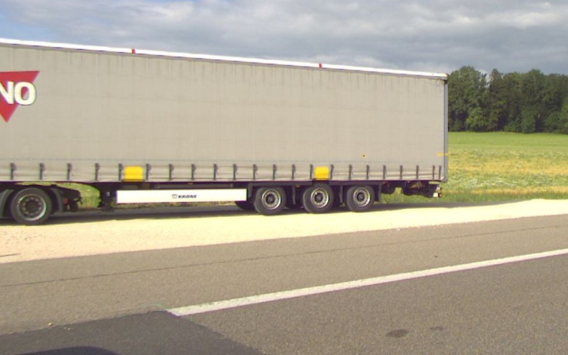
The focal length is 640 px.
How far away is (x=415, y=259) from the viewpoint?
9.34 meters

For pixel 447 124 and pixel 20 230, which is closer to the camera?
pixel 20 230

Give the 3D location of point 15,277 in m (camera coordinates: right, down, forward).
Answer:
(-3.25, 1.18, 8.36)

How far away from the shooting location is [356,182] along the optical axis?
60.0ft

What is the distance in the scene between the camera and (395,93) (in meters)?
18.5

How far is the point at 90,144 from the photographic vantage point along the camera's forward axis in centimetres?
1614

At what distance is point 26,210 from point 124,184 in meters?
2.26

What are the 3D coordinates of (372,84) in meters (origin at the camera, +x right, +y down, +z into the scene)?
(2.59, -2.57, 18.25)

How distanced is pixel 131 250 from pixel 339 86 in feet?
29.2

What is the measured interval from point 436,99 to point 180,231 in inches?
361

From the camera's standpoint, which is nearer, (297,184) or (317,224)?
(317,224)

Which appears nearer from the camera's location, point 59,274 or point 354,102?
point 59,274

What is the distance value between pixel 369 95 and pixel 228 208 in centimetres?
555

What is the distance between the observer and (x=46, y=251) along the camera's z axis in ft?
35.8

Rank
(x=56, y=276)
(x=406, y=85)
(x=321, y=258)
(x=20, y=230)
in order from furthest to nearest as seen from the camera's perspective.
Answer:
1. (x=406, y=85)
2. (x=20, y=230)
3. (x=321, y=258)
4. (x=56, y=276)

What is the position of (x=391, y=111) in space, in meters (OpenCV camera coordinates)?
(3.17, -1.86, 18.47)

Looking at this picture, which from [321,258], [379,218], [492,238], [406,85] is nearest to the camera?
[321,258]

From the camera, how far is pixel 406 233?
12737 millimetres

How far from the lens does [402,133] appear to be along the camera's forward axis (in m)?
18.6

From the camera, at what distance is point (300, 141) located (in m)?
17.6

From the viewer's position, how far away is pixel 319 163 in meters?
17.8

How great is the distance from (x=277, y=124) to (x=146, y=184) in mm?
3686

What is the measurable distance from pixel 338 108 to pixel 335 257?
869 cm
